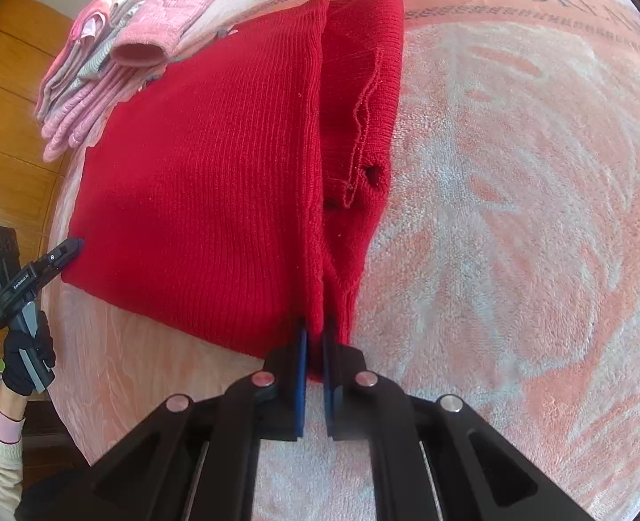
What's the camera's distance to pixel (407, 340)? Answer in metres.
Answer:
0.10 m
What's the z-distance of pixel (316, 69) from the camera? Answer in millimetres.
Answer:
120 mm
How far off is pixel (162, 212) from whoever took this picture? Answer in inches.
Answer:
6 in
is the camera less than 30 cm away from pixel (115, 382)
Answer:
Yep
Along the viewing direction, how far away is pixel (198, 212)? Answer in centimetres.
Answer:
14 cm
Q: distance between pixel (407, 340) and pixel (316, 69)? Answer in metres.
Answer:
0.14 m
